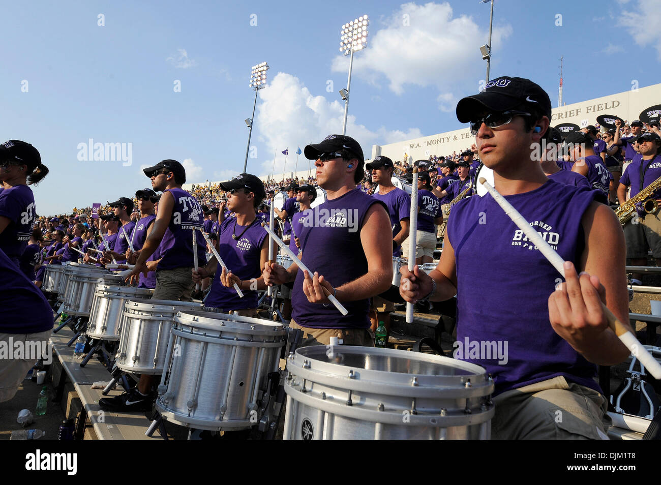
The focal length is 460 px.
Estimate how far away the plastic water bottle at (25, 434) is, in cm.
446.5
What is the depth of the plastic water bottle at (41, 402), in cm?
598.8
